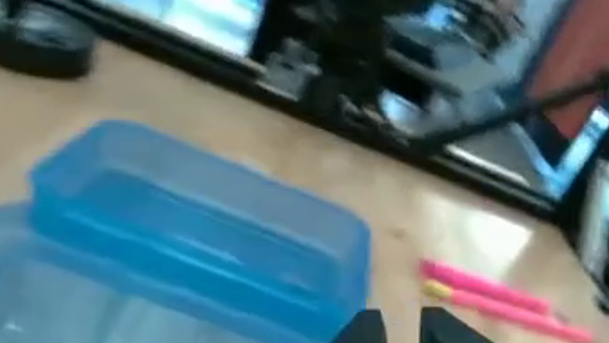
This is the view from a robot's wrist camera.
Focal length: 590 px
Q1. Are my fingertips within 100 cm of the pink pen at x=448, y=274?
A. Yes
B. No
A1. A

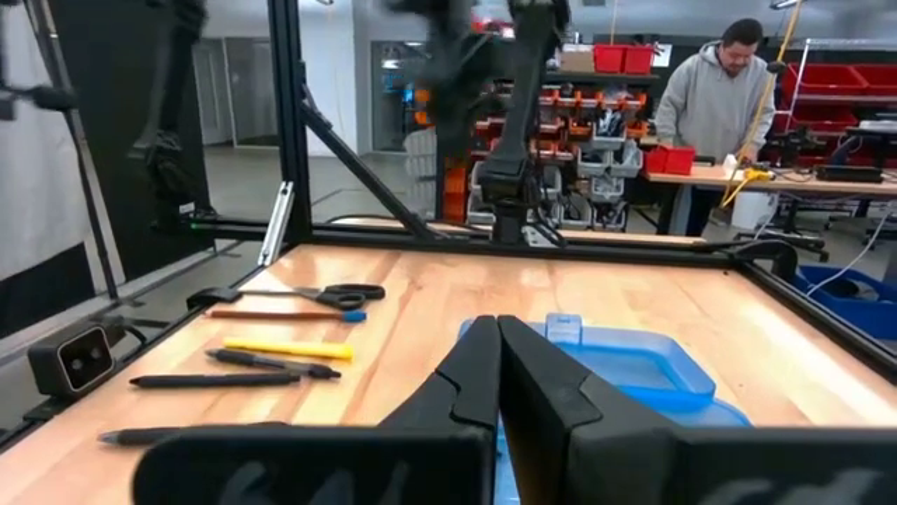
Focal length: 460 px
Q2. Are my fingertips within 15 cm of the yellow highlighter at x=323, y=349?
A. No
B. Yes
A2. A

